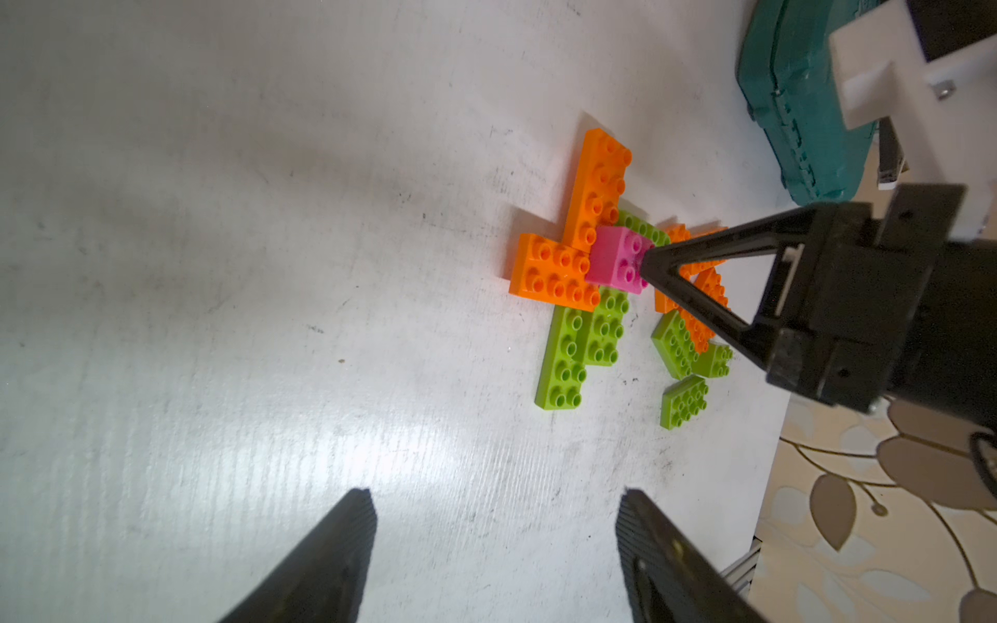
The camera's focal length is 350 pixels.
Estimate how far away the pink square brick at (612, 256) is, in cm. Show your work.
Real size: about 2.9 cm
Edges: (591, 251), (641, 263)
Size in the image = sqrt((641 - 591)^2 + (263 - 251)^2) = 51 px
Distance = focal length * real size / size in the image = 350 * 2.9 / 51 = 19.9 cm
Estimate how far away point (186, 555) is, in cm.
13.3
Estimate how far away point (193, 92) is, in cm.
11.3
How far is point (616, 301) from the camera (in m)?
0.224
